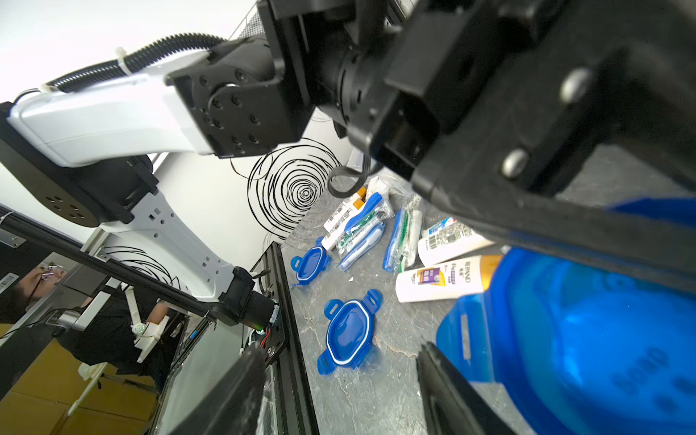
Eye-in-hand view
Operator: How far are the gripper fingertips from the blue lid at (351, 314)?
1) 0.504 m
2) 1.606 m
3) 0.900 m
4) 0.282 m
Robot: 4) 0.282 m
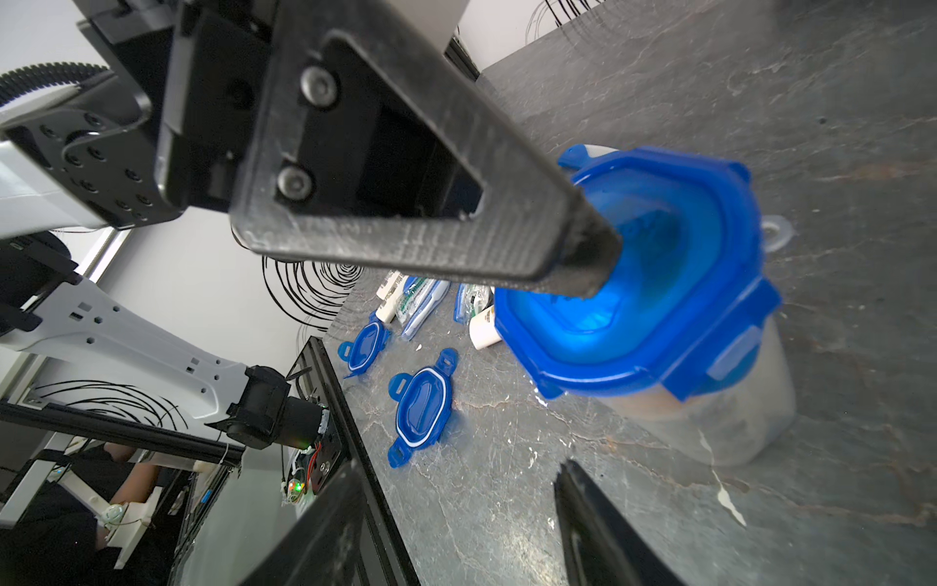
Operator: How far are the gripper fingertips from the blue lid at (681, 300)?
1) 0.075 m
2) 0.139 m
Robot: 1) 0.075 m
